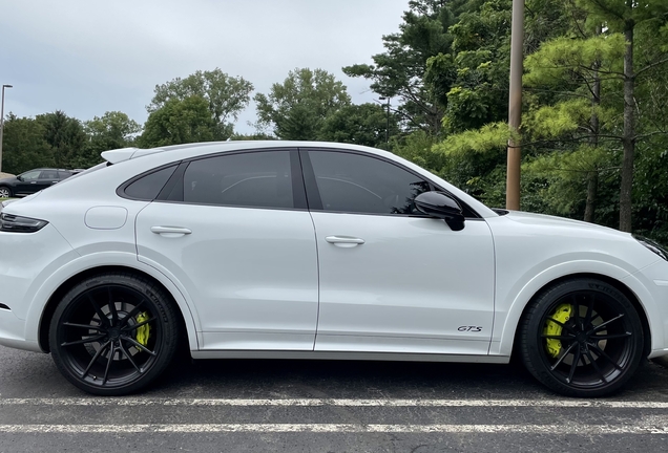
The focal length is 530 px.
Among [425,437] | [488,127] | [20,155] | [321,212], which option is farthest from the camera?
[20,155]

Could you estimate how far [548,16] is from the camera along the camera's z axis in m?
11.9

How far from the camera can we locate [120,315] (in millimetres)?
3385

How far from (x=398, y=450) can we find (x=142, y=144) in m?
72.2

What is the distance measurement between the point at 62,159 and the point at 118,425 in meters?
69.8

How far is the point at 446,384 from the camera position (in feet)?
12.1

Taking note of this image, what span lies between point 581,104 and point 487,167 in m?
9.09

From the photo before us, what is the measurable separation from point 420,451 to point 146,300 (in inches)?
73.5

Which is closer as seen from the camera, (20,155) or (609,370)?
(609,370)

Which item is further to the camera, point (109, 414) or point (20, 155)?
point (20, 155)

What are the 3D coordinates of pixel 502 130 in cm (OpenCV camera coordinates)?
(210, -120, 662)

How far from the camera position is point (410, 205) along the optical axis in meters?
3.49

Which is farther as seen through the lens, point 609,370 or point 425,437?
point 609,370

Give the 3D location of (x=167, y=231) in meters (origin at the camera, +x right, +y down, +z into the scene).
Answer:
(-1.04, 0.03, 3.32)

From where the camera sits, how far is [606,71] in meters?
6.22

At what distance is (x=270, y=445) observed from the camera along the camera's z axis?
2.82 meters

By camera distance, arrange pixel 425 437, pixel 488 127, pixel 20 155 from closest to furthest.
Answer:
pixel 425 437
pixel 488 127
pixel 20 155

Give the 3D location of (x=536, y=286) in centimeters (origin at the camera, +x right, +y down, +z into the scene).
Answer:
(128, 38, 336)

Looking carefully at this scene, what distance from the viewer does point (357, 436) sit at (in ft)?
9.53

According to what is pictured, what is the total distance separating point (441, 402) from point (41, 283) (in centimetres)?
262

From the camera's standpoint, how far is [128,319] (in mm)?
3377

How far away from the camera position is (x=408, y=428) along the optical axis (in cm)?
301

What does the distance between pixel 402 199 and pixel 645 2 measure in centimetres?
427
